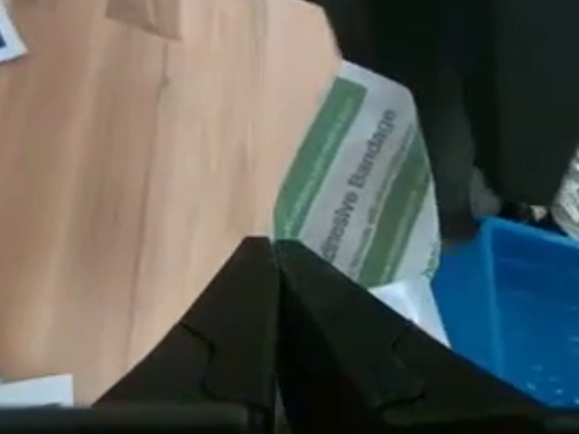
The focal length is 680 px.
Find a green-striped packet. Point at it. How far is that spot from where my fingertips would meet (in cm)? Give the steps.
Where the fingertips would meet: at (275, 264), depth ≈ 10.9 cm
Green-striped packet: at (355, 208), depth ≈ 12.1 cm
Ahead = object depth − fingertip depth = 12.1 − 10.9 = 1.2 cm
Right of the fingertips ≈ 1.6 cm
Down from the fingertips ≈ -0.8 cm
Straight-line distance = √(ahead² + right² + down²) = √(1.2² + 1.6² + (-0.8)²) = 2.2 cm
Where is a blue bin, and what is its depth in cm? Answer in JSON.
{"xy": [569, 315], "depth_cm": 38.7}
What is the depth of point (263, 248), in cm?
10.2
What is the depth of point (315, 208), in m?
0.123
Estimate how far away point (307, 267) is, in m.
0.093
